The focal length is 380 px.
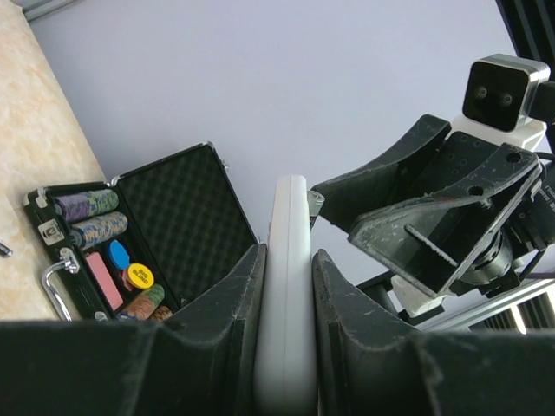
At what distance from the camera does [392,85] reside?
0.835 metres

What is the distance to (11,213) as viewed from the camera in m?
0.472

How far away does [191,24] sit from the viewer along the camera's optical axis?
815mm

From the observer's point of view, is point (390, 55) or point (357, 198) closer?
point (357, 198)

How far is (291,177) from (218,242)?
0.596m

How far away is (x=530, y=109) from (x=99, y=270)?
21.99 inches

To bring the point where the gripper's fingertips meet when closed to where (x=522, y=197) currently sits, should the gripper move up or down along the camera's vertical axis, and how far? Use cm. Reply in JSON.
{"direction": "up", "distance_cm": 2.6}

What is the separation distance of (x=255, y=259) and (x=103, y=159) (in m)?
0.819

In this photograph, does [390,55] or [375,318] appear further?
[390,55]

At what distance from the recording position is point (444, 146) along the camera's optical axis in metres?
0.251

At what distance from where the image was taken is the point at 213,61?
0.824 meters

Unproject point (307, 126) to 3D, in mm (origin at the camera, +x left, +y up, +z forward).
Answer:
(-68, 182, 843)

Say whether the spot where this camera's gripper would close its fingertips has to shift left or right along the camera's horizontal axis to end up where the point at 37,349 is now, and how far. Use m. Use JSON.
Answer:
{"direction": "left", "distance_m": 0.025}

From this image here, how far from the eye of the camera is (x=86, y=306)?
50.6 cm

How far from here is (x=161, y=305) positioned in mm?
684

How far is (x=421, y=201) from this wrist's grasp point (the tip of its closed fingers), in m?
0.090

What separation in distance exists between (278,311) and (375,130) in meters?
0.799

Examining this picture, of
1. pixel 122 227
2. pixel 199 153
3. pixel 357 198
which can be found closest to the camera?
pixel 357 198

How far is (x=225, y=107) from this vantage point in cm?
83.5

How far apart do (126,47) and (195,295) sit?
553 millimetres

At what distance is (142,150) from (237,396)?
33.09 inches

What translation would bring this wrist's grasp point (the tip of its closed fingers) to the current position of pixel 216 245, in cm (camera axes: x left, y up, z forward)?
(12.8, -5.8, 62.1)

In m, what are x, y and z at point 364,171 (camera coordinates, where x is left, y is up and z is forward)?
(-0.052, 0.022, 0.222)

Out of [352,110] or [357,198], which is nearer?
[357,198]

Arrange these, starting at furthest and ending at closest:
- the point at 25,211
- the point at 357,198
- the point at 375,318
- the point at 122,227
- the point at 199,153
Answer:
the point at 199,153 → the point at 122,227 → the point at 25,211 → the point at 357,198 → the point at 375,318

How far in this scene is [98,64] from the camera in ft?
2.692

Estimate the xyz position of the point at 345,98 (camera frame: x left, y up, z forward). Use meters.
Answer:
(-0.153, 0.246, 0.837)
